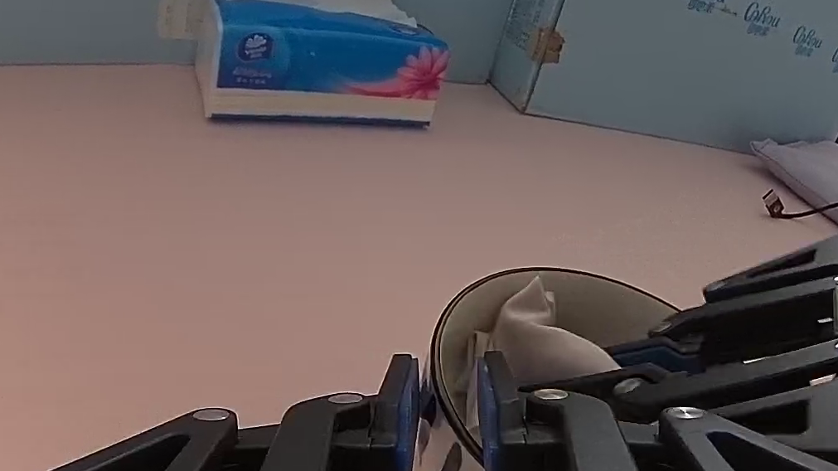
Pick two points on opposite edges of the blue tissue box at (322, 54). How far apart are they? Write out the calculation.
True size: about 6.9 cm
Edge pixels: (320, 120), (324, 11)
Apparent size = sqrt((324 - 320)^2 + (120 - 11)^2) = 109 px
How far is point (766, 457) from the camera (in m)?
0.079
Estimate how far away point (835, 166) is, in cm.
57.2
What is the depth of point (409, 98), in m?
0.400
